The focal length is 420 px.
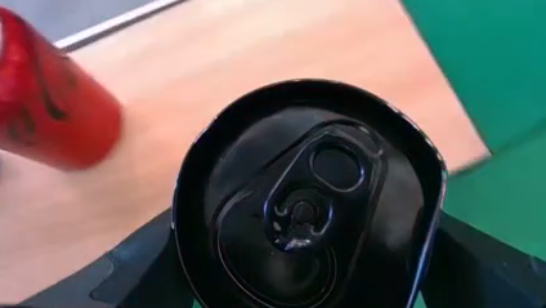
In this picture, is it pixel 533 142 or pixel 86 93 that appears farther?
pixel 533 142

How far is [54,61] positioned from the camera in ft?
0.691

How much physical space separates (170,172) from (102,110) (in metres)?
0.060

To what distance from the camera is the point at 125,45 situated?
1.028 feet

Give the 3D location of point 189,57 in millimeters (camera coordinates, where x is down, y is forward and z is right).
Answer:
(-71, 305, -61)

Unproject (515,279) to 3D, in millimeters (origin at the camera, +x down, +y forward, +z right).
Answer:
(20, 68, 39)

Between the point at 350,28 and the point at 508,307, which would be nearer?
the point at 508,307

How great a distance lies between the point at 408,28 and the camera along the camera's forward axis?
0.962 feet

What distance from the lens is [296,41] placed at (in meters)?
0.299

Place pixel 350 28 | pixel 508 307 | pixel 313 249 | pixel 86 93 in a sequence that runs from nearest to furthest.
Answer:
pixel 508 307
pixel 313 249
pixel 86 93
pixel 350 28

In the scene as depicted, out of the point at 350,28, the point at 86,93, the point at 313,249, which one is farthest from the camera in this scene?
the point at 350,28

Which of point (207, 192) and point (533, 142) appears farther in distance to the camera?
point (533, 142)

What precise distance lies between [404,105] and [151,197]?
0.596 feet

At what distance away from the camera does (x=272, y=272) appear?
0.300ft

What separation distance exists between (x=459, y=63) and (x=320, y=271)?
295mm

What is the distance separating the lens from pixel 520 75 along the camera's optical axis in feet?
1.067

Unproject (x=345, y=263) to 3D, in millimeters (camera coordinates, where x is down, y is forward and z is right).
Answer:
(23, 90, 16)

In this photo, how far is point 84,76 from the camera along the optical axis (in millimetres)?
247

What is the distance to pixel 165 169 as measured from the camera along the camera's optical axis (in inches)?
11.24

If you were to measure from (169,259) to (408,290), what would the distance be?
0.161ft

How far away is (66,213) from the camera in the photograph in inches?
11.22

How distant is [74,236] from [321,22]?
0.228 m

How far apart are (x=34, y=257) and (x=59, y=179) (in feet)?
0.179
